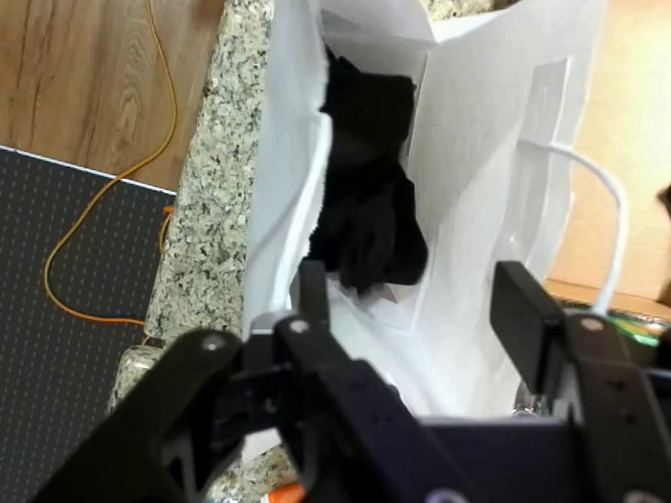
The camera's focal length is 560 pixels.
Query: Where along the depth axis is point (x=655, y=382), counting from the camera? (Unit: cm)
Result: 11.7
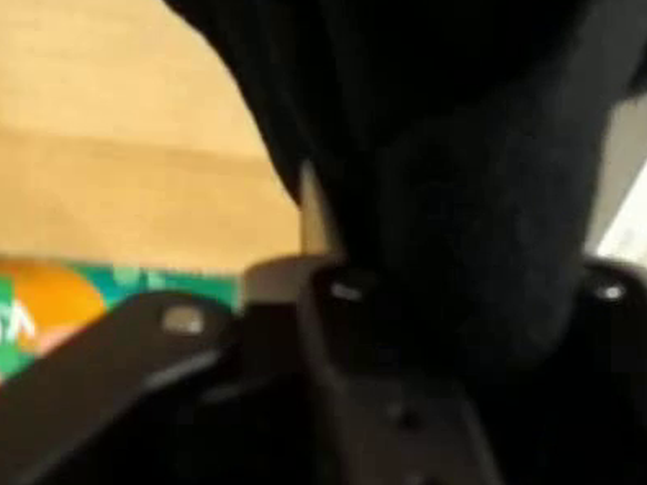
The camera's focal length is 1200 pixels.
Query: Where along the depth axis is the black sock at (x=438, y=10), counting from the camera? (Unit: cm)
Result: 13.1
